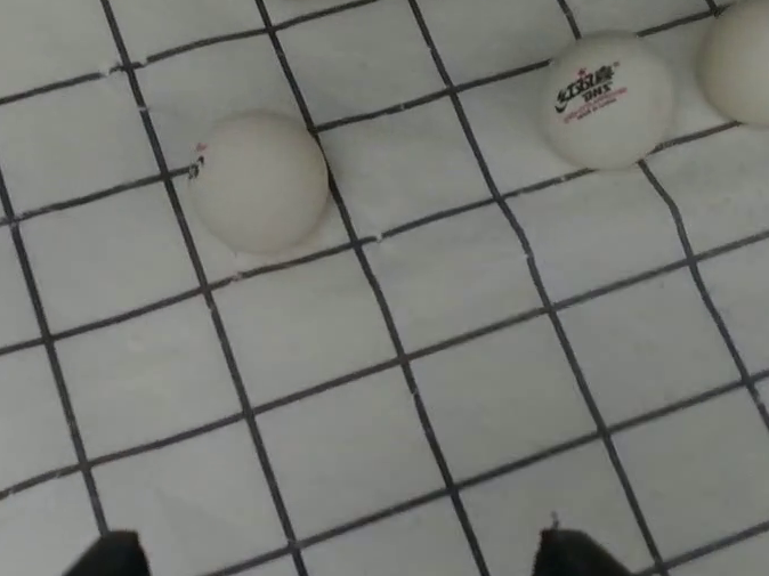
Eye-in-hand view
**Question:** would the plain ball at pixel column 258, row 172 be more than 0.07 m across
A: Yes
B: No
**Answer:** B: No

